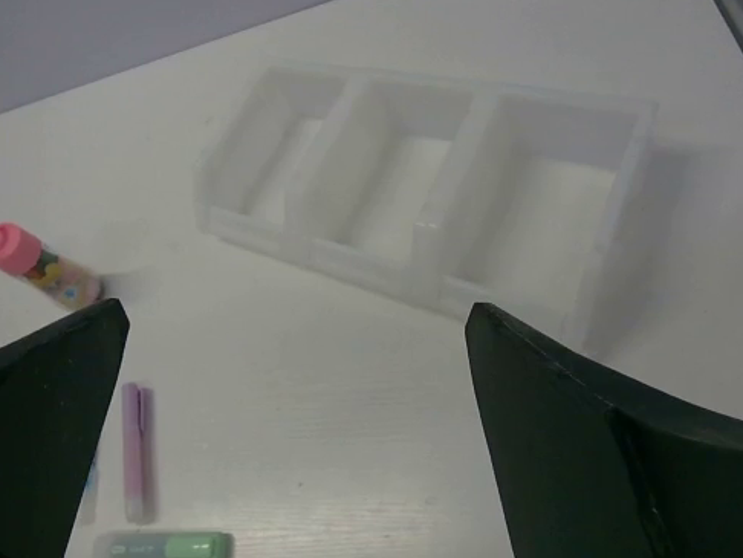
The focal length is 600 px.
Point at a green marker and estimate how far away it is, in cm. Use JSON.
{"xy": [138, 548], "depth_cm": 47.7}
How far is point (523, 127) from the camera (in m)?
0.493
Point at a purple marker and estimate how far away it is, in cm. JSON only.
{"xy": [135, 396], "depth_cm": 54.8}
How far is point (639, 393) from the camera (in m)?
0.088
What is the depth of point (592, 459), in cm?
8.2
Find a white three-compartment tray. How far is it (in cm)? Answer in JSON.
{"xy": [447, 196], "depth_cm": 44.4}
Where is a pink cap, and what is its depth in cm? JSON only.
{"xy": [12, 249], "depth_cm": 53.3}
